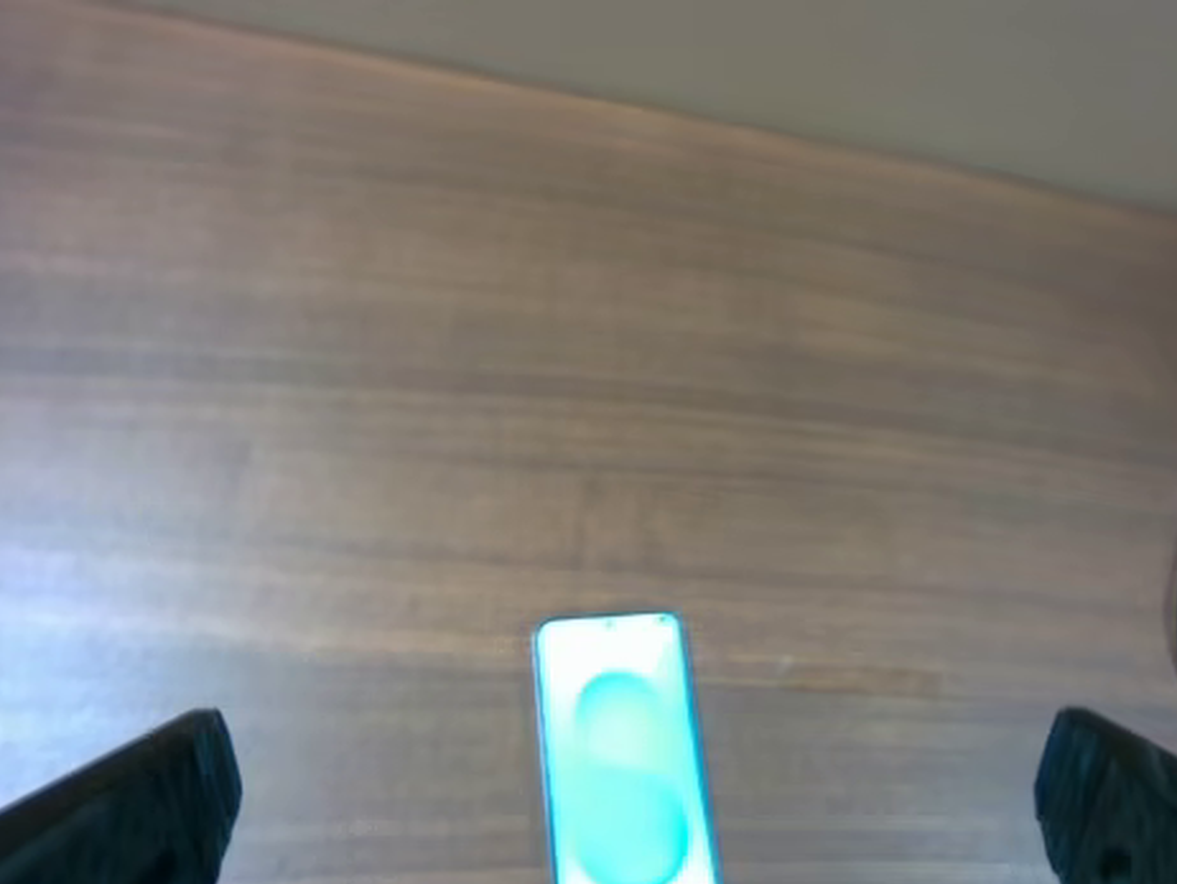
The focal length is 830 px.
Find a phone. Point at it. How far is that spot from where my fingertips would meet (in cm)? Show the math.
Where the fingertips would meet: pixel (636, 752), depth ≈ 9.5 cm
Phone: pixel (622, 762), depth ≈ 36.6 cm
Forward = object depth − fingertip depth = 36.6 − 9.5 = 27.1 cm
Right of the fingertips ≈ -0.9 cm
Down from the fingertips ≈ 10.0 cm
Distance = √(forward² + right² + down²) = √(27.1² + (-0.9)² + 10.0²) = 28.9 cm
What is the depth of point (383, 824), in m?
0.34
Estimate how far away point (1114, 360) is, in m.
0.56
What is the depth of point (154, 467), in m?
0.38
